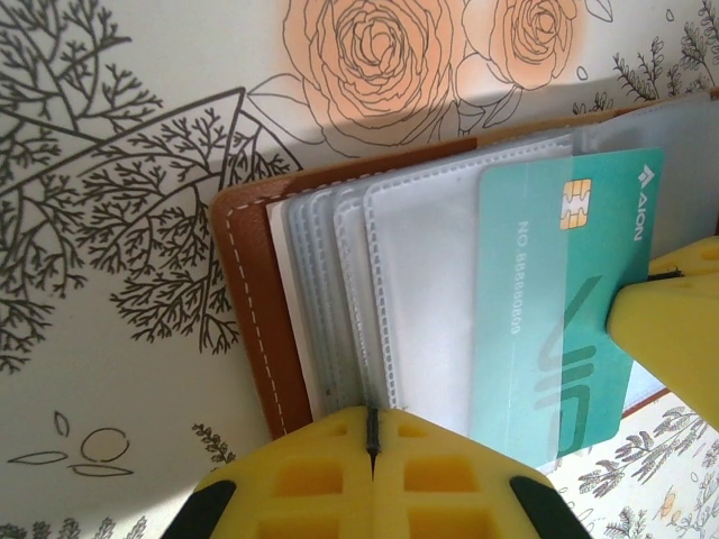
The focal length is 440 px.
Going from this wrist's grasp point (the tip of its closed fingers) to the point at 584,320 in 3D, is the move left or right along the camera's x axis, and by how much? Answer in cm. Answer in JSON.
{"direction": "right", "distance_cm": 5.5}

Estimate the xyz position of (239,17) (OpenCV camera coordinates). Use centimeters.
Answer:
(-2.0, -4.1, 7.1)

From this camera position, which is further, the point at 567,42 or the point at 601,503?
the point at 601,503

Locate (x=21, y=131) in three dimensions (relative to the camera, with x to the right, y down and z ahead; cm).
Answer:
(-4.9, -2.0, 6.2)

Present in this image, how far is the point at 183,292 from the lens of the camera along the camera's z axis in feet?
0.257

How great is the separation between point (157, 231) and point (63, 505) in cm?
5.3

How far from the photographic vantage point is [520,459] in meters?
0.116

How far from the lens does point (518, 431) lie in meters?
0.113

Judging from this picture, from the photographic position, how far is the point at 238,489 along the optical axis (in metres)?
0.062

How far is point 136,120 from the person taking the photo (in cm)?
6.8

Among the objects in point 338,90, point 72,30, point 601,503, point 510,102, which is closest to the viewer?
point 72,30

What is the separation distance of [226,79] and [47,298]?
0.149 ft

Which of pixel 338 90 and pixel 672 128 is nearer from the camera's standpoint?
pixel 338 90

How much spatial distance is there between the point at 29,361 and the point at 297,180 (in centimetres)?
5.2

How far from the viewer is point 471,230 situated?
0.088 metres

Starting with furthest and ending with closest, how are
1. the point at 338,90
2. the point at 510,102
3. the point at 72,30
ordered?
the point at 510,102
the point at 338,90
the point at 72,30

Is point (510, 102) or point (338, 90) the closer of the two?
point (338, 90)

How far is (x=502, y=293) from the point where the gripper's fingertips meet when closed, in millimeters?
41

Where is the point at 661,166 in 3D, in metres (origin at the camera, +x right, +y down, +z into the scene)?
(0.073, -0.025, 0.107)

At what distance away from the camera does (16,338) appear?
6.8 cm

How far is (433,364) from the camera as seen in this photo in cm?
9.3

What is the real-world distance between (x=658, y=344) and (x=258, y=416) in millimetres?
95

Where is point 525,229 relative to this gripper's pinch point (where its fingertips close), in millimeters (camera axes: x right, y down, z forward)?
(33, -43, 0)

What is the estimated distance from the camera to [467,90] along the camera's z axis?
0.096 meters

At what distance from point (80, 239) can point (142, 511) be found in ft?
0.181

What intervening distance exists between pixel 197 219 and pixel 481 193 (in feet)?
0.176

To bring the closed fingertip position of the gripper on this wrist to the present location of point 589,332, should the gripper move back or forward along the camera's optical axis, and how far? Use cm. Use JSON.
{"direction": "forward", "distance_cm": 2.1}
